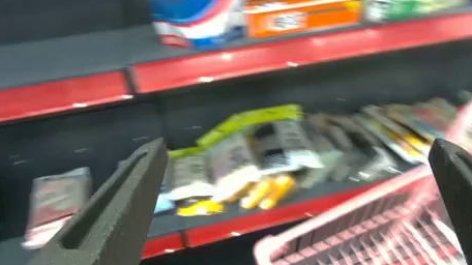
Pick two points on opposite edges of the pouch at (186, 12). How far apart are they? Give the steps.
Physical size ≈ 13.4 cm
Endpoints: (151, 12), (242, 12)
Size in pixels = 242 − 151 = 91 px
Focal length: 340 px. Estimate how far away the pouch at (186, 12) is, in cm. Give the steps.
Distance = focal length × physical size / size in pixels = 340 × 13.4 / 91 = 50.1 cm
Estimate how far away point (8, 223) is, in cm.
81.9
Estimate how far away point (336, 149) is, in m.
0.878
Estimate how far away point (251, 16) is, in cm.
51.1
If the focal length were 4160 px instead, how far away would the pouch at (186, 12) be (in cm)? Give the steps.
Distance = focal length × physical size / size in pixels = 4160 × 13.4 / 91 = 612.6 cm
